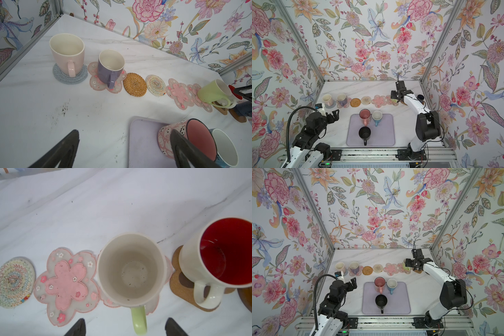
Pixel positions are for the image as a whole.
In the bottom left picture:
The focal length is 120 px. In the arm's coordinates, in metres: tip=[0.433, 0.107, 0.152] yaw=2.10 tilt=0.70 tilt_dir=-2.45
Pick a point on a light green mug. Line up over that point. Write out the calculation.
Light green mug: pixel (131, 268)
Going straight down, the gripper lands at: (128, 312)
Gap right in the picture ≈ 0.000 m
Gap up in the picture ≈ 0.063 m
Picture right, in the arm's axes = (cos(yaw), sin(yaw)) = (cos(2.10), sin(2.10)) = (-0.505, 0.863)
Picture up, in the arm's axes = (-sin(yaw), cos(yaw)) = (-0.863, -0.505)
Move = gap right · picture right + gap up · picture up = 0.000 · (-0.505, 0.863) + 0.063 · (-0.863, -0.505) = (-0.054, -0.032) m
New position = tip + move = (0.433, 0.107) + (-0.054, -0.032) = (0.379, 0.075) m
Length of the move = √((-0.054)² + (-0.032)²) = 0.063 m
Already lined up (within 0.02 m)? 0.063 ≥ 0.02, so no
